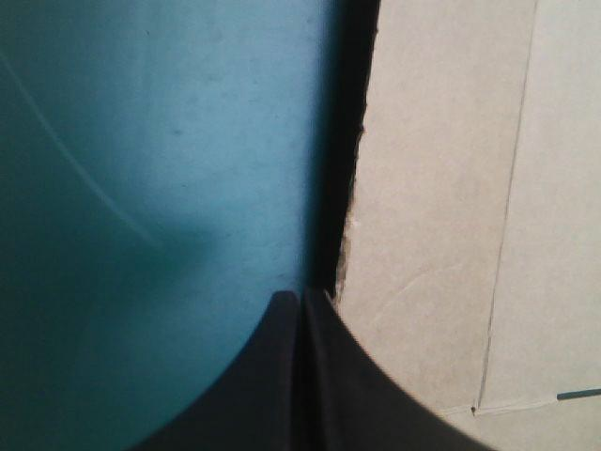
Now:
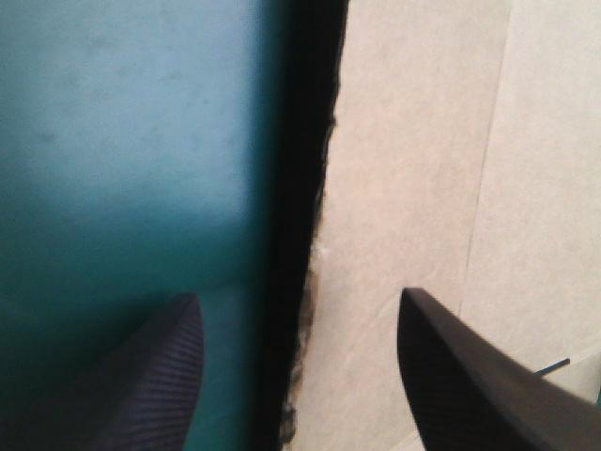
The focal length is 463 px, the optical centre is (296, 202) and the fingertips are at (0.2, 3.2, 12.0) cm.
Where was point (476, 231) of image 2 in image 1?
[506, 240]
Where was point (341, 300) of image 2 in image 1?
[370, 265]
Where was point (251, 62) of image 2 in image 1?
[309, 92]
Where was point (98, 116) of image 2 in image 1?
[208, 121]
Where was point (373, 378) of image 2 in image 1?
[401, 341]
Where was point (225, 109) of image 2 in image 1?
[290, 122]
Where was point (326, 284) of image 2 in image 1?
[357, 249]
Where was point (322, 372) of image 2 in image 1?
[354, 320]
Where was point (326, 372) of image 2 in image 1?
[357, 321]
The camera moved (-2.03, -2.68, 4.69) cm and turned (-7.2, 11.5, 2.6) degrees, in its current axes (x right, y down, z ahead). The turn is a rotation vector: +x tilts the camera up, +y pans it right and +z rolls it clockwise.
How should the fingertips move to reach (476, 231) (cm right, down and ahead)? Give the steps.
Same point in image 1: (506, 240)
Lens distortion: small
With the camera's turn undone = (506, 240) rotated by (7.2, -11.5, -2.6) degrees = (402, 174)
Parallax in x = 402 - 476 = -74 px
Pixels from centre = 402 - 296 = 106 px
Depth = (focal length * move right - pixels from centre * move ahead) / parallax = (463 * (-2.03) - 106 * 4.69) / (-74) = (-939.89 - 497.14) / (-74) = -1437.03 / (-74) = 19.4 cm
Right of the camera = (x - centre x) * depth / focal length = (476 - 296) * 19.4 / 463 = 7.5 cm
Down from the camera = (y - centre y) * depth / focal length = (231 - 202) * 19.4 / 463 = 1.2 cm
Offset = (right, down, depth) - fingertips = (7.5, 1.2, 19.4) - (0.2, 3.2, 12.0) = (7.3, -2.0, 7.4) cm
Is that point where the fingertips would close? no
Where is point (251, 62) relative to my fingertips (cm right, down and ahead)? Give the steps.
Same point in image 1: (309, 92)
Lens distortion: small
With the camera's turn undone = (309, 92) rotated by (7.2, -11.5, -2.6) degrees = (207, 27)
Parallax in x = 207 - 251 = -44 px
Pixels from centre = 207 - 296 = -89 px
Depth = (focal length * move right - pixels from centre * move ahead) / parallax = (463 * (-2.03) - (-89) * 4.69) / (-44) = (-939.89 - (-417.41)) / (-44) = -522.48 / (-44) = 11.9 cm
Right of the camera = (x - centre x) * depth / focal length = (251 - 296) * 11.9 / 463 = -1.2 cm
Down from the camera = (y - centre y) * depth / focal length = (62 - 202) * 11.9 / 463 = -3.6 cm
Offset = (right, down, depth) - fingertips = (-1.2, -3.6, 11.9) - (0.2, 3.2, 12.0) = (-1.4, -6.8, -0.1) cm
Is that point where the fingertips would close? no
